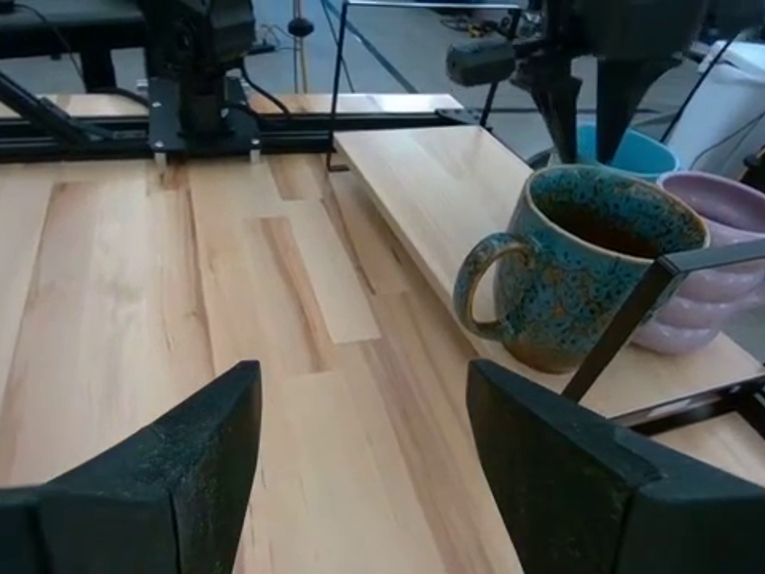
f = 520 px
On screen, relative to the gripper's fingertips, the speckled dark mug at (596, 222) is higher.
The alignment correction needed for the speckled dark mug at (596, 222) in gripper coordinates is 17.2 cm to the right and 2.2 cm down.
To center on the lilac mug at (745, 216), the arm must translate right.
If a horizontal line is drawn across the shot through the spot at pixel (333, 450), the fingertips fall above it.
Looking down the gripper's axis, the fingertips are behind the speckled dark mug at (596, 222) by 23.9 cm.
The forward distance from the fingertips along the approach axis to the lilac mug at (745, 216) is 23.7 cm.
